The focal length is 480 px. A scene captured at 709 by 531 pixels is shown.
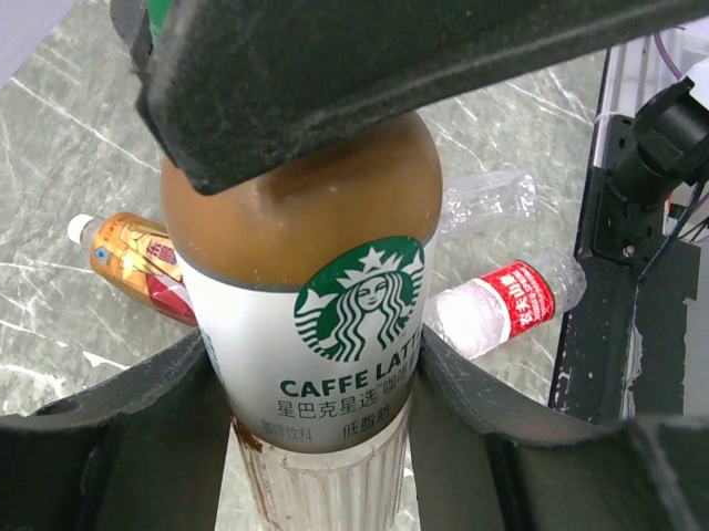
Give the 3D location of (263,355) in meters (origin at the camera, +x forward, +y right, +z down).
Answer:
(0.089, -0.017, 0.017)

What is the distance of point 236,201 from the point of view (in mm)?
72

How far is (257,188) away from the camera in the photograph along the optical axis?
71 millimetres

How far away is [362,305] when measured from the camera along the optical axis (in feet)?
0.273

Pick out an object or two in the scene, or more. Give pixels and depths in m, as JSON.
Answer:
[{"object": "latte bottle", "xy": [297, 211], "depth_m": 0.072}]

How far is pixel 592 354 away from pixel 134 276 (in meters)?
0.440

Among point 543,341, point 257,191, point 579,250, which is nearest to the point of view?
point 257,191

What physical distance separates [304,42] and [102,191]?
0.552 meters

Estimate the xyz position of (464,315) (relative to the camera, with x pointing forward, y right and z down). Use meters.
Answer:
(0.431, 0.099, 0.045)

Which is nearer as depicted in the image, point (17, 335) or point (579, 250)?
point (17, 335)

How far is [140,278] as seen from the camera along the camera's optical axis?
1.409ft

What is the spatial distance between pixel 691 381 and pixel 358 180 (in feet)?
1.700

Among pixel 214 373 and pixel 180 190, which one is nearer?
pixel 180 190

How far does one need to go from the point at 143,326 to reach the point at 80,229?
0.112m

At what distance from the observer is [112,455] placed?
62 millimetres

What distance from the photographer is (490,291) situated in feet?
1.411

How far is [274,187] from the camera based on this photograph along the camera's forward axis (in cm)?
7.1

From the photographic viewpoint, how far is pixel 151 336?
0.458 meters
